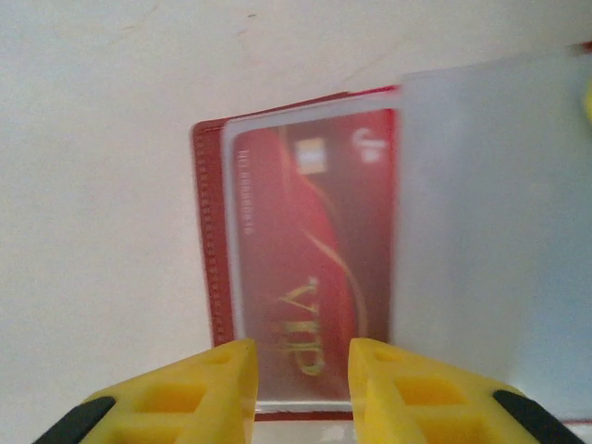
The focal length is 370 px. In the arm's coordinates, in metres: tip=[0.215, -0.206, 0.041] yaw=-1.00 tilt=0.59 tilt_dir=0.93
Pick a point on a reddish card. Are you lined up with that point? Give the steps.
Reddish card: pixel (313, 182)
Spot straight below the gripper: (316, 340)
Error right in the picture ≈ 0.000 m
Error up in the picture ≈ 0.049 m
Picture right, in the arm's axes = (cos(yaw), sin(yaw)) = (cos(-1.00), sin(-1.00)) = (0.540, -0.841)
Picture up, in the arm's axes = (-sin(yaw), cos(yaw)) = (0.841, 0.540)
Move = error right × picture right + error up × picture up = 0.000 × (0.540, -0.841) + 0.049 × (0.841, 0.540) = (0.041, 0.026) m
Target = tip + move = (0.215, -0.206) + (0.041, 0.026) = (0.256, -0.180) m
Distance to move = √(0.041² + 0.026²) = 0.049 m
Lined up (within 0.02 m)? 0.049 ≥ 0.02, so no
